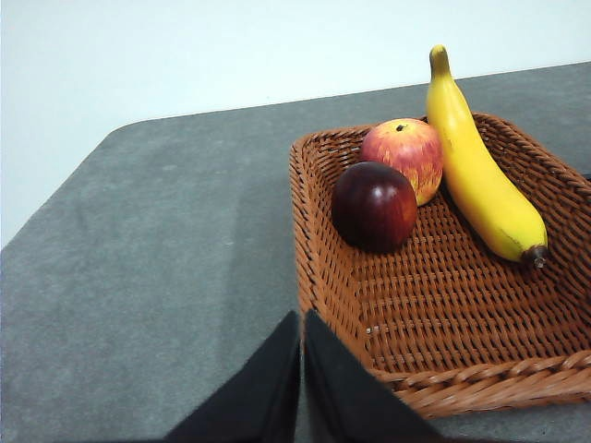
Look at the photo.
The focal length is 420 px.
> For this image, determine the depth of pixel column 306, row 171. [centimetres]
34.1 cm
> Verify: pixel column 280, row 354 has smaller depth from the camera than pixel column 90, row 313.
Yes
> Which object lies further away from the lens, pixel column 576, row 329 or pixel column 378, row 425?
Pixel column 576, row 329
> Pixel column 251, row 129 is how far from pixel column 576, row 329, in centimetres?
48.5 cm
> what depth is pixel column 448, row 356 at
[centimetres]
24.0 cm
> I'd like the distance from the camera to pixel column 251, row 129. [centimetres]
61.9 cm
